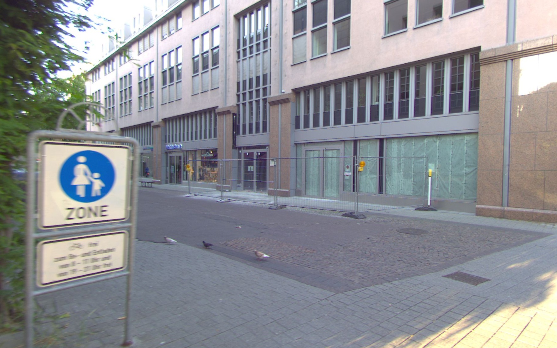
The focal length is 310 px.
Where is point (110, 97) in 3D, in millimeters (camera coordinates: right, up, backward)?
(-19954, 8699, -36781)

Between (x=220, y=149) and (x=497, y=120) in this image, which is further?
(x=220, y=149)

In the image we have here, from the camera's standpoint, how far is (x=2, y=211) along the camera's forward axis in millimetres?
3272

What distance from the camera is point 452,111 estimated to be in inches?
460

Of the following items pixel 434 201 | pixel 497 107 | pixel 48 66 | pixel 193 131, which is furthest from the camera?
pixel 193 131

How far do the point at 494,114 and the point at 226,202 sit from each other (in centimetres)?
1056

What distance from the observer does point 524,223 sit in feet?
29.5

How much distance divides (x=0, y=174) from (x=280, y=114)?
15111 mm

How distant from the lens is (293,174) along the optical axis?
17.4 metres

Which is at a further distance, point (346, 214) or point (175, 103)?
point (175, 103)

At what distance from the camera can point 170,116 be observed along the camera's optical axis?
88.7ft

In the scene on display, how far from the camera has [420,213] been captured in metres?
10.6

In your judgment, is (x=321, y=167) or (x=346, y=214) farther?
(x=321, y=167)

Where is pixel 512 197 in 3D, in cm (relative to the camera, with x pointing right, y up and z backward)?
(762, -73, -1022)

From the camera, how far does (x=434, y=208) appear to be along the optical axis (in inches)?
468

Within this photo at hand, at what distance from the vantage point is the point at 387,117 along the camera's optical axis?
13.5 m

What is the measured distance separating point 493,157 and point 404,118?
11.6 feet

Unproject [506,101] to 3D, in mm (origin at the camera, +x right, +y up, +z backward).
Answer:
(7502, 2287, -10331)

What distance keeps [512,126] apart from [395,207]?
4.54 m

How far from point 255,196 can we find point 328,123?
5.19 m

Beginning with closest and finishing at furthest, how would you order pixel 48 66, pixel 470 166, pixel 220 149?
pixel 48 66 < pixel 470 166 < pixel 220 149

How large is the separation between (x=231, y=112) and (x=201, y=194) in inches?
247

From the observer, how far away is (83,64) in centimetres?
258
